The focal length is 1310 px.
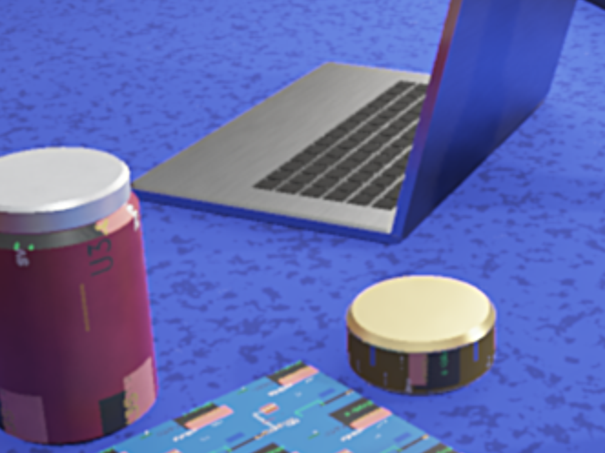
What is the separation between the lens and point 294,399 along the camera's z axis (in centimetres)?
70.3

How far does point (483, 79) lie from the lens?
0.92m

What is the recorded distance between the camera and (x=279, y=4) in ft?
4.83

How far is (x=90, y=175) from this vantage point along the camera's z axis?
0.68m

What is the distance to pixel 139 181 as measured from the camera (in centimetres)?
99.0

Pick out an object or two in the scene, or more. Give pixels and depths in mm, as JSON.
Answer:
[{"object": "can", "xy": [420, 335], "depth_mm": 712}, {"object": "jar", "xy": [59, 295], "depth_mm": 658}, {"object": "laptop", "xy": [369, 115], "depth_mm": 1099}]

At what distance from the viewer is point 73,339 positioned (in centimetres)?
66.9

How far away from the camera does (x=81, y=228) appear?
654mm
